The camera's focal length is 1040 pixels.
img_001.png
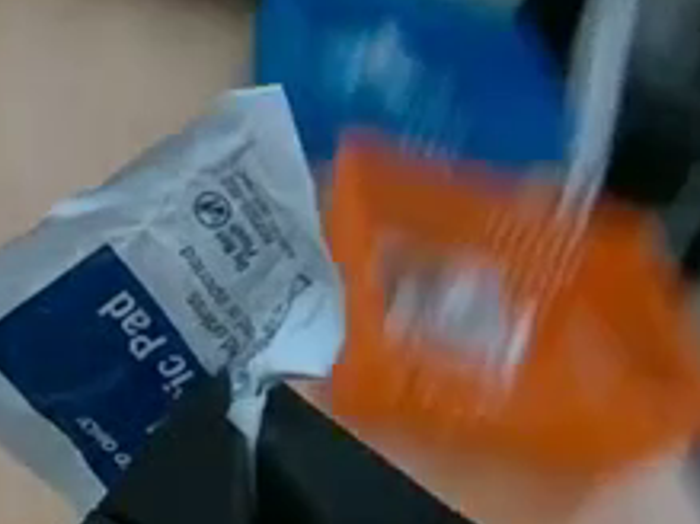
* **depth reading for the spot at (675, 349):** 17 inches
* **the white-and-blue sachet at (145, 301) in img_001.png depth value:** 5 inches
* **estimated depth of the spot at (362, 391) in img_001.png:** 15 inches
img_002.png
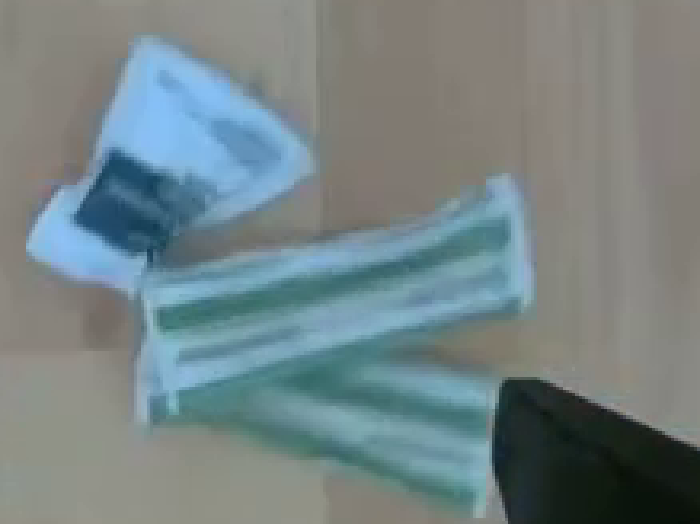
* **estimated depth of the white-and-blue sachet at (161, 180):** 9 inches
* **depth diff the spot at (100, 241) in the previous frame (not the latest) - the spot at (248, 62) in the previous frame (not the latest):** -17 inches
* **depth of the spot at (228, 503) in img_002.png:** 9 inches
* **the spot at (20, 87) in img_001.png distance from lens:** 18 inches
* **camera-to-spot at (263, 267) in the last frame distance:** 9 inches
